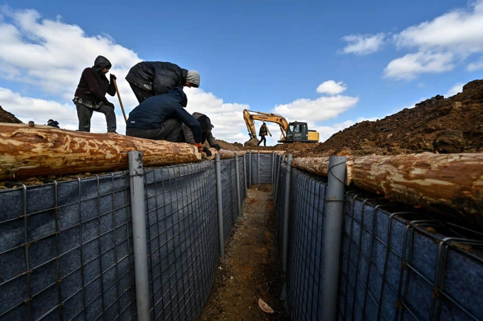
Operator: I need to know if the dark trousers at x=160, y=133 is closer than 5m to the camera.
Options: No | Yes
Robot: Yes
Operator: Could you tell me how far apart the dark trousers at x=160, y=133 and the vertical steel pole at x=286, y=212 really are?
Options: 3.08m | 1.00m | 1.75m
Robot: 1.75m
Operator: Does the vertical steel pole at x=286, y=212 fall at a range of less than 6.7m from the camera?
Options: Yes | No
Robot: Yes
